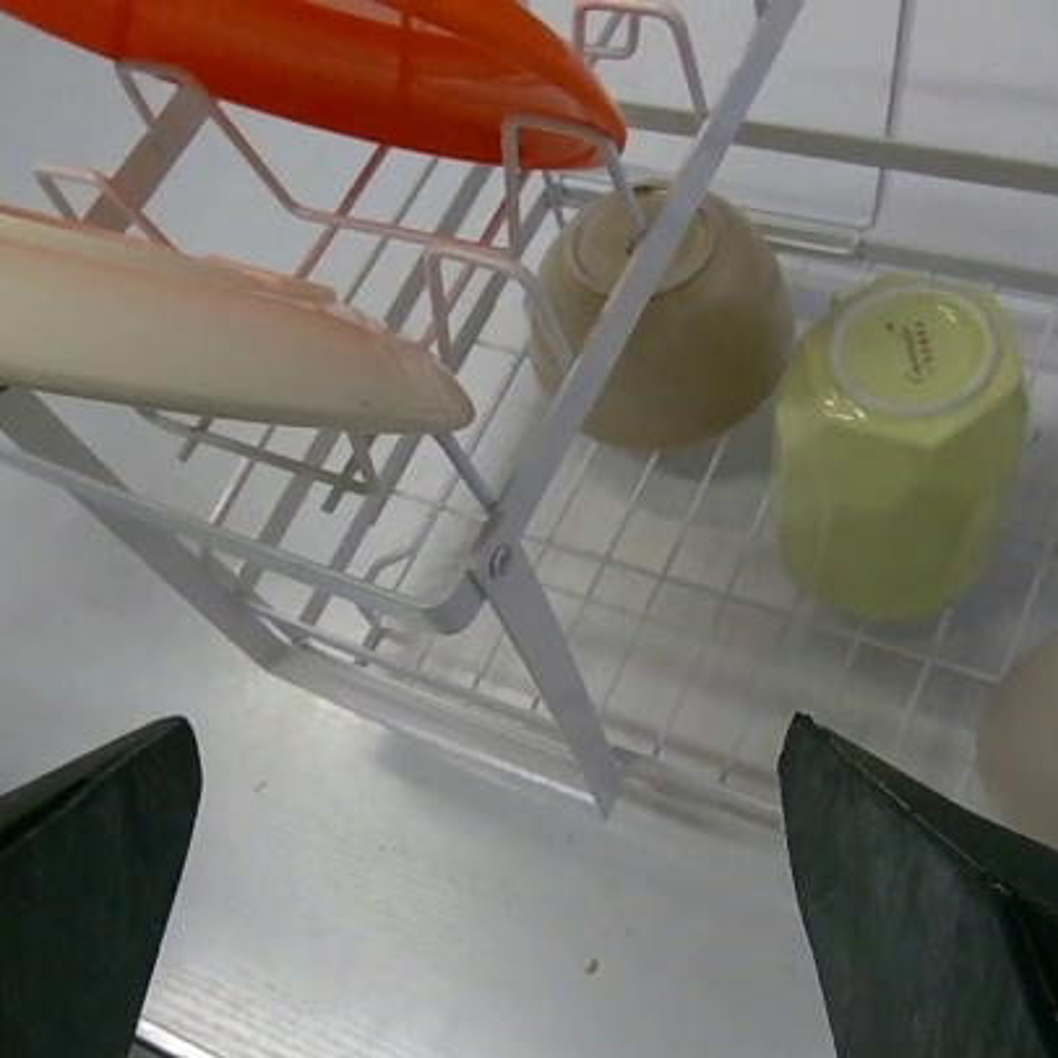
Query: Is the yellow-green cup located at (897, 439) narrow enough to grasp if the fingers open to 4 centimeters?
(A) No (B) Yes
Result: A
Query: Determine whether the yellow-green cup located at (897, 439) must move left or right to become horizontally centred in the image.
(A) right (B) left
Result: B
